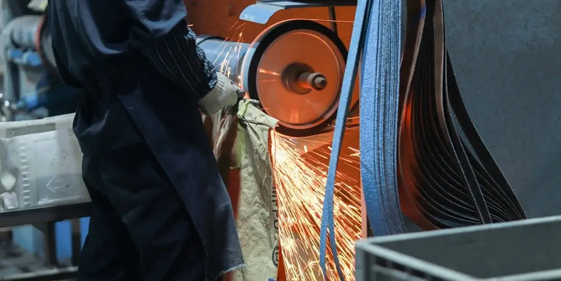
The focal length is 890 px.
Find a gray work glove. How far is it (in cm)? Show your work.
Position in the image: (220, 96)
Opposite edges: (202, 112), (233, 83)
Apparent size = √((233 − 202)² + (112 − 83)²) = 42 px
Physical size ≈ 12.8 cm
Depth = focal length × physical size / apparent size = 890 × 12.8 / 42 = 271.2 cm
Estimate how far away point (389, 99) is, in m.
2.12
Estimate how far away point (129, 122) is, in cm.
258.4
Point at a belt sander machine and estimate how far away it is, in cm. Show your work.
Position in the image: (288, 72)
Opposite edges: (199, 36), (355, 104)
Apparent size = √((355 − 199)² + (104 − 36)²) = 170 px
Physical size ≈ 56.0 cm
Depth = focal length × physical size / apparent size = 890 × 56.0 / 170 = 293.2 cm
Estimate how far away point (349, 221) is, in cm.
296.4
